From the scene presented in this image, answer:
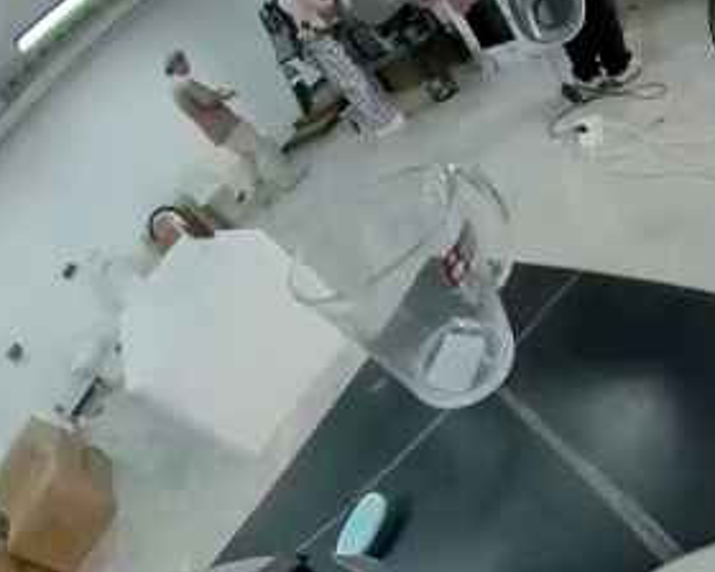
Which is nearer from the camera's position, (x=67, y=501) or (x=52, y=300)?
(x=67, y=501)

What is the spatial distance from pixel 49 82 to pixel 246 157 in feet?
7.082

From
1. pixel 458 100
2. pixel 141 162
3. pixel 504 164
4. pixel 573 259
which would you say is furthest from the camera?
pixel 141 162

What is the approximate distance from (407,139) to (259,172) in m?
2.245

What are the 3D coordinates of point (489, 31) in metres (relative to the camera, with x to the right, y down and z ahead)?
(0.871, -1.660, 2.354)

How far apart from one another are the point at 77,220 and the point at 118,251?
1.803 ft

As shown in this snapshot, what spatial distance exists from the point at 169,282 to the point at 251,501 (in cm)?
116.5

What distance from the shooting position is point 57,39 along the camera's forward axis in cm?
304.7

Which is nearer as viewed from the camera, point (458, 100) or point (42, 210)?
point (458, 100)

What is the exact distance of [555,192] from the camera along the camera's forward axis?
140.9 cm

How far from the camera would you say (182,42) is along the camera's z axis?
13.063 feet

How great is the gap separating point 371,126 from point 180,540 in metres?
3.127

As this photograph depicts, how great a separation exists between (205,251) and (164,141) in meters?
3.084

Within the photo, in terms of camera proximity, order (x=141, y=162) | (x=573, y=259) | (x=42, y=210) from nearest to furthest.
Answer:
1. (x=573, y=259)
2. (x=42, y=210)
3. (x=141, y=162)

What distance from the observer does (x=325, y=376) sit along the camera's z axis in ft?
4.827

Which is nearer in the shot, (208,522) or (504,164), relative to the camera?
(208,522)

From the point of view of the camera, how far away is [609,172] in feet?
4.258

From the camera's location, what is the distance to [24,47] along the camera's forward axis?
2200mm

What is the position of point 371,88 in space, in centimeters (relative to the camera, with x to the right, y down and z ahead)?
(13.4, -154.3, 295.8)

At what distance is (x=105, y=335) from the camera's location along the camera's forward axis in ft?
11.593

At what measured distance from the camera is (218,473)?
1418mm

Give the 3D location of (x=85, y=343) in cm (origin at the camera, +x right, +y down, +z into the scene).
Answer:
(-267.4, 48.0, 320.8)

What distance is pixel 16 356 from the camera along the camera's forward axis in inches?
121.07
